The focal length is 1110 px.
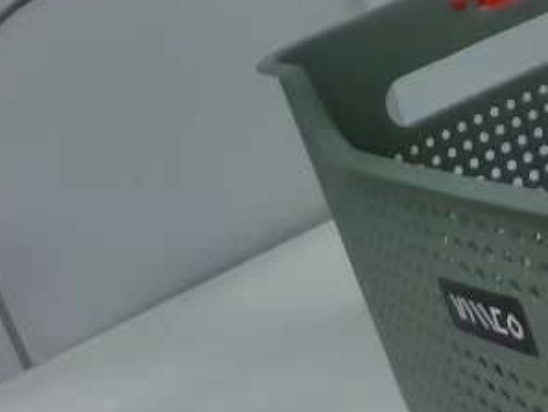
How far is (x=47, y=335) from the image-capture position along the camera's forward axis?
88.7cm

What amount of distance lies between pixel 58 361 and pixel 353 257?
16.07 inches

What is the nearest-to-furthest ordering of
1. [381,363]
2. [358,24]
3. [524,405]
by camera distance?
1. [524,405]
2. [358,24]
3. [381,363]

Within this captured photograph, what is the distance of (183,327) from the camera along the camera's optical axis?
32.89 inches

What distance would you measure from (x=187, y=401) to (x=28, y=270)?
22.5 cm

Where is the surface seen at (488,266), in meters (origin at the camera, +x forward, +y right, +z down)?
(0.392, 0.074, 0.021)

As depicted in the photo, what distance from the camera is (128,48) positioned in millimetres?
870

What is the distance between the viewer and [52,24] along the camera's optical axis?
0.847 m

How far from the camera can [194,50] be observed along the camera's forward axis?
0.890 metres

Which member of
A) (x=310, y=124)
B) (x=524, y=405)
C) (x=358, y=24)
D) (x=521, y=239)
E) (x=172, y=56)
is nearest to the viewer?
(x=521, y=239)

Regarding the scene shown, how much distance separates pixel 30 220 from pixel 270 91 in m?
0.221

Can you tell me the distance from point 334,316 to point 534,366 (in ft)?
1.180

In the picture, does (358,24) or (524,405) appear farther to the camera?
(358,24)

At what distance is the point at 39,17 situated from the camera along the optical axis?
84.3cm

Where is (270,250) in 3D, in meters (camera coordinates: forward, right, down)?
(0.939, -0.003, 0.037)

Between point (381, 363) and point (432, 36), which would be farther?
point (381, 363)

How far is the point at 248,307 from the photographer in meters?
0.827

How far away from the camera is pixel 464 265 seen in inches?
16.20

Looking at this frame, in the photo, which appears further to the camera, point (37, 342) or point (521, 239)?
point (37, 342)

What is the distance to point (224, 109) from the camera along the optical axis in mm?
907

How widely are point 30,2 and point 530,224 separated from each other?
57.7 centimetres

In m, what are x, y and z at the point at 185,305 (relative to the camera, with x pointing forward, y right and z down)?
(0.884, -0.070, 0.079)
